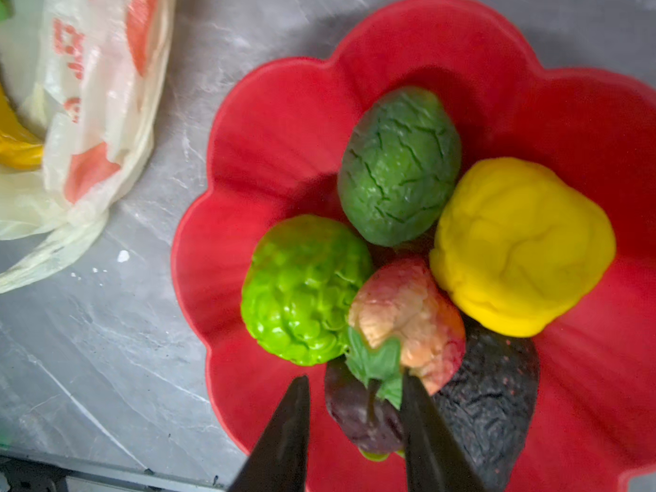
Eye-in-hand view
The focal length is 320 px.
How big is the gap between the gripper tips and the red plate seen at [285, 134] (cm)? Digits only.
12.5
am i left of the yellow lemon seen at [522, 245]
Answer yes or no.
yes
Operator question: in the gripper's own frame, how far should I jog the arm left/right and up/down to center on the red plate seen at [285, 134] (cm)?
left 3.4; up 4.4
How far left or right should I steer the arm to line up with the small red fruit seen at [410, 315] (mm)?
right 24
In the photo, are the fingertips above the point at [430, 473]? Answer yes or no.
yes
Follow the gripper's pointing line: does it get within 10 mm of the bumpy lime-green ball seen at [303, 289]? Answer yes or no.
no
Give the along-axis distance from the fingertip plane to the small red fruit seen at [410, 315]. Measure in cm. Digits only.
3.1
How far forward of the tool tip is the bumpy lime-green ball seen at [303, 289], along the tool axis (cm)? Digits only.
5.1
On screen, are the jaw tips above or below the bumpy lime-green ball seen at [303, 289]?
below
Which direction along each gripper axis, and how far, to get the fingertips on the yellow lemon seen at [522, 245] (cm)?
right 6.4; up 2.4; forward 3.8
